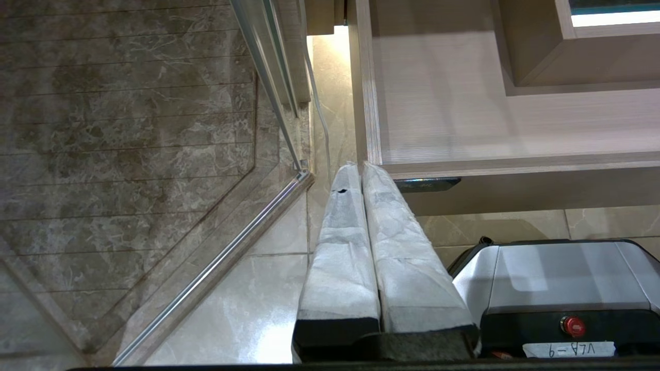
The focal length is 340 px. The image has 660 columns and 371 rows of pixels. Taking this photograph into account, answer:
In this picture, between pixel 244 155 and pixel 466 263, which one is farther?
pixel 244 155

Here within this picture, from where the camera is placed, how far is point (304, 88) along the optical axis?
2.312ft

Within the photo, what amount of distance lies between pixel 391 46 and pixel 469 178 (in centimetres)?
33.5

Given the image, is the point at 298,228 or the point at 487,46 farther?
the point at 298,228

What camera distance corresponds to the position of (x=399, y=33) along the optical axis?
1.797 ft

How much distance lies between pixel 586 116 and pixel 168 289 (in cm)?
79.9

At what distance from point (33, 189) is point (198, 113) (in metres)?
0.40

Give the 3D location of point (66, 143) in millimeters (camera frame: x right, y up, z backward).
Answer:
(-608, 104, -771)

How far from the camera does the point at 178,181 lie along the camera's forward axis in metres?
0.74

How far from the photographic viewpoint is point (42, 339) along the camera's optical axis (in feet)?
2.21

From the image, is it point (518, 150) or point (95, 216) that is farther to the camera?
point (95, 216)

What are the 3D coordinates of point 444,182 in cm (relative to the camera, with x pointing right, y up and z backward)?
(10.3, 0.6, -30.0)

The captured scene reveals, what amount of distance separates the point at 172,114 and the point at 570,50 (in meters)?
0.77

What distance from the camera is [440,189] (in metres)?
0.32

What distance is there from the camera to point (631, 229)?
718mm

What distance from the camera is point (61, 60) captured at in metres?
0.84

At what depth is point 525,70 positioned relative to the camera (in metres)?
0.49

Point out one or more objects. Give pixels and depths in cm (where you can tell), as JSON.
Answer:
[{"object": "handwritten white label", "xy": [570, 350]}, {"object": "tiled floor", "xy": [247, 288], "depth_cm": 69.2}, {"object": "red button", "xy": [573, 325], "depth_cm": 45.1}]
